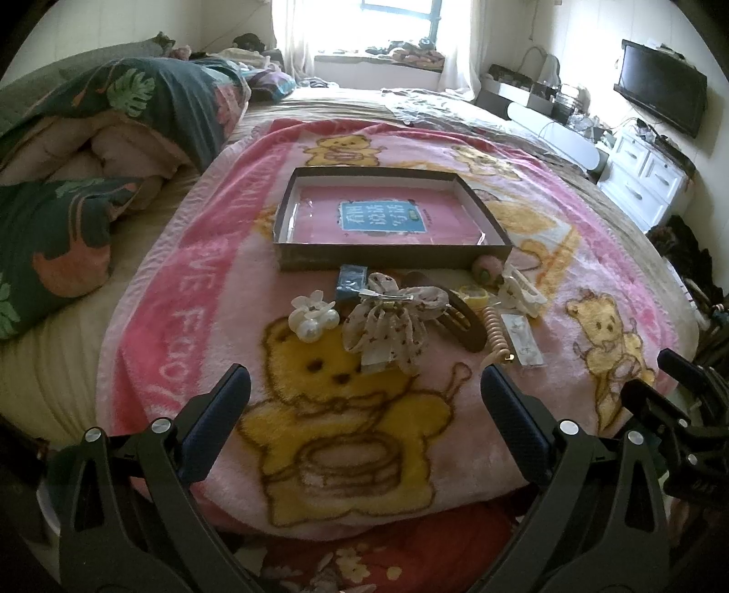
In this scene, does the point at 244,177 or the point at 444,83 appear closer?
the point at 244,177

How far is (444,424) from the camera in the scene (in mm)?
213

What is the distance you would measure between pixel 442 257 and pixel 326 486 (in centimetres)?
27.5

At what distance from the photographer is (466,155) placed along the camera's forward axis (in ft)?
2.202

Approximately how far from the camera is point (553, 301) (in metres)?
0.324

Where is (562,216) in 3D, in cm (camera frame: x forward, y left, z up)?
(50.9, -45.0, 16.9)

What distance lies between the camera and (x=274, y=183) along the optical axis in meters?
0.478

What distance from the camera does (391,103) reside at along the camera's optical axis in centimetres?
109.7

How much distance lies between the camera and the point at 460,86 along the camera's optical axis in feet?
7.189

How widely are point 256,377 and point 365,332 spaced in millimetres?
105

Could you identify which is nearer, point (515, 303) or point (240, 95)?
point (515, 303)

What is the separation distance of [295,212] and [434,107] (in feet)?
4.013

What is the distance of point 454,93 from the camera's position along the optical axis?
7.221 ft

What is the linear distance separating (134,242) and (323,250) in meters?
0.359

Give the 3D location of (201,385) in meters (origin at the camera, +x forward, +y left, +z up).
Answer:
(0.216, 0.150, -0.086)

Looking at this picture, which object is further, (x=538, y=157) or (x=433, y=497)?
(x=538, y=157)

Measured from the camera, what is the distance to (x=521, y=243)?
16.25 inches
